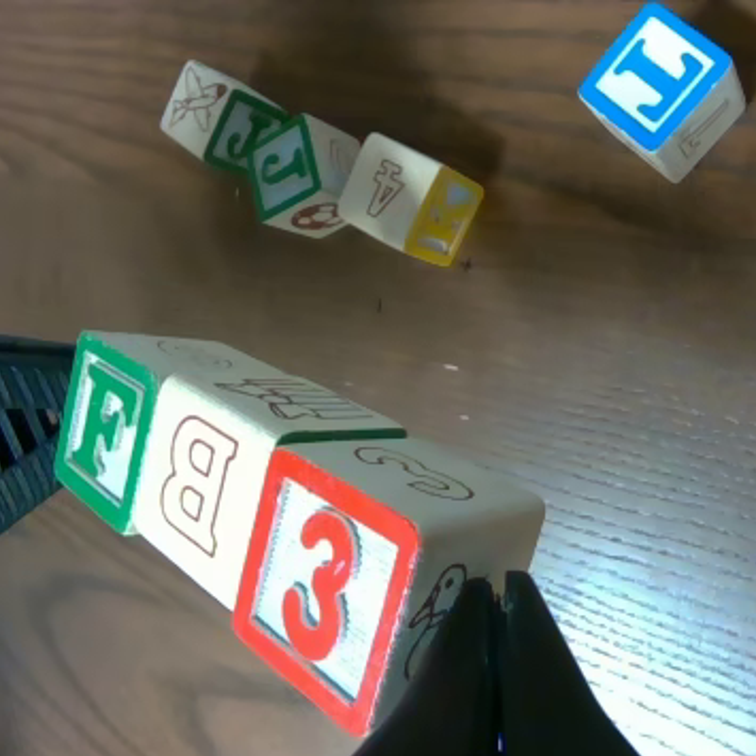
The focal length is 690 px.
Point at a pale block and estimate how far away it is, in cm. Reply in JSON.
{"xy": [388, 520], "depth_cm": 8.6}
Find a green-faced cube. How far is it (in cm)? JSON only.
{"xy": [303, 158], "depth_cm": 23.1}
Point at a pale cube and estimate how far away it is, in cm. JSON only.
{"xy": [412, 201], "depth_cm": 21.0}
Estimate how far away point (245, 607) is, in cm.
10.0
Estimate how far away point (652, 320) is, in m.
0.21
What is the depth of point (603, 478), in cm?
21.2
